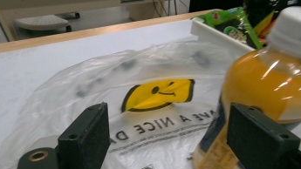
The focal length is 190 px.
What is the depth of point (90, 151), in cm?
7.6
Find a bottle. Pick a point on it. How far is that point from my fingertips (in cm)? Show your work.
Where the fingertips would meet: pixel (165, 117), depth ≈ 11.4 cm
Bottle: pixel (269, 87), depth ≈ 12.2 cm
Ahead = object depth - fingertip depth = 12.2 - 11.4 = 0.8 cm
Right of the fingertips ≈ 6.8 cm
Down from the fingertips ≈ -1.9 cm
Total distance = √(ahead² + right² + down²) = √(0.8² + 6.8² + (-1.9)²) = 7.1 cm
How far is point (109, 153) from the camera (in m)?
0.217
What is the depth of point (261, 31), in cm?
36.6
